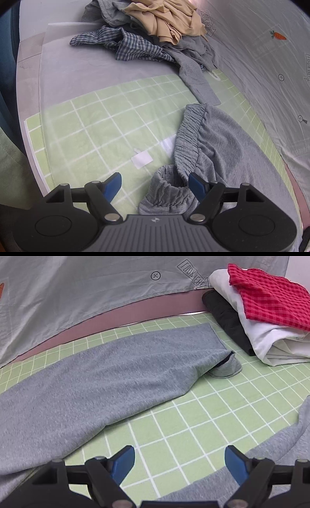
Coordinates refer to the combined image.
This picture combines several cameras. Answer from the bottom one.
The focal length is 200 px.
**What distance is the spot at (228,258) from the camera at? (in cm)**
50.3 cm

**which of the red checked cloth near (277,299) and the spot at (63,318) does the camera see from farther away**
the spot at (63,318)

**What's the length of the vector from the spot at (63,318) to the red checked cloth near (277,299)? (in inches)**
20.2 in

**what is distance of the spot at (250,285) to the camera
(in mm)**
355 mm

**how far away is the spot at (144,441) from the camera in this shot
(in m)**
0.257 m

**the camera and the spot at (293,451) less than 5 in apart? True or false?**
false

